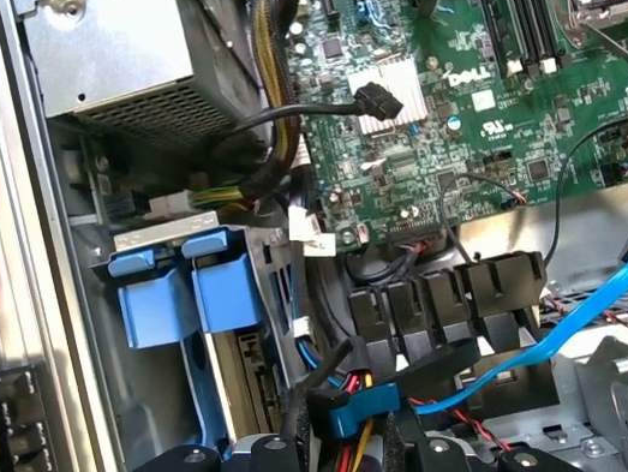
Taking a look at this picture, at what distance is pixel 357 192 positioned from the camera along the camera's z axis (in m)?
0.320

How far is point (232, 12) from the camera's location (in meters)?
0.298

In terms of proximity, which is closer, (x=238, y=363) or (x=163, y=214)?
(x=238, y=363)

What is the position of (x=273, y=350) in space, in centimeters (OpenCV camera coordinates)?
(-1.7, 4.7, 19.4)

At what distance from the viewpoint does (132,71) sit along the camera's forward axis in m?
0.181

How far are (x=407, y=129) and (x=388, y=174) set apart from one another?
33 mm

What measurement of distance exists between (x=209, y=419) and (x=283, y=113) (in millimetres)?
151

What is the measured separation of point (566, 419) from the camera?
0.761 ft

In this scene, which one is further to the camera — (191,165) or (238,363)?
(191,165)

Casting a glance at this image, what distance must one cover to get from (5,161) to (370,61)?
0.967 feet

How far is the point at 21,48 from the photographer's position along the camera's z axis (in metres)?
0.182

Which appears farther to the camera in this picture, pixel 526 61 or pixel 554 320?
pixel 526 61

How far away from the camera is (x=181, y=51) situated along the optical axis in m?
0.179

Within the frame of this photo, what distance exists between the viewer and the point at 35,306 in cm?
36.7

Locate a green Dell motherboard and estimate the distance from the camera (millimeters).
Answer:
[501,91], 311 millimeters

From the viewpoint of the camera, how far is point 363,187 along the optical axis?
0.320 meters

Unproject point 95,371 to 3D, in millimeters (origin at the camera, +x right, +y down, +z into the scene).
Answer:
(-86, 53, 183)

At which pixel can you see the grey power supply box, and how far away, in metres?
(118,42), 0.181 metres

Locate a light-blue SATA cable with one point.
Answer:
(561,336)

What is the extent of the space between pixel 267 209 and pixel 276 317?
9.8 cm
